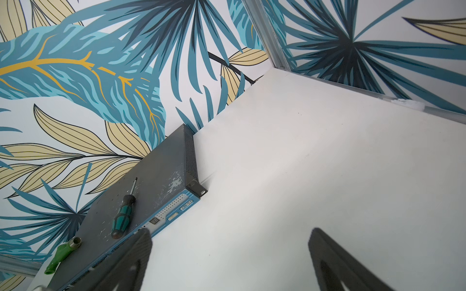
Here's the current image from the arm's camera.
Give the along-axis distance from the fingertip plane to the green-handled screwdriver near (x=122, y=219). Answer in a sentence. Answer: Along the tool axis, the green-handled screwdriver near (x=122, y=219) sits beyond the tool tip by 16.6 cm.
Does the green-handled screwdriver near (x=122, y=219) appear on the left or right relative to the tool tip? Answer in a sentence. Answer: The lateral correction needed for the green-handled screwdriver near (x=122, y=219) is to the left.
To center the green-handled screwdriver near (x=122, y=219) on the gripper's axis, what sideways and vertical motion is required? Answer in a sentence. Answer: To line the gripper up with the green-handled screwdriver near (x=122, y=219) in its own frame, it should move 21.7 cm to the left and 18.8 cm down.
